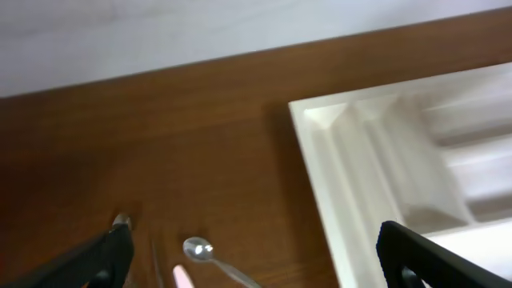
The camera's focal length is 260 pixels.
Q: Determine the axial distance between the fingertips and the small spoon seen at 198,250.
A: Roughly 7.2 inches.
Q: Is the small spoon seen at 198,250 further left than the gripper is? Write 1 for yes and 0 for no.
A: 1
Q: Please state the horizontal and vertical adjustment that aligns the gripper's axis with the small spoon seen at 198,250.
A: 3.2 inches to the left / 8.3 inches down.
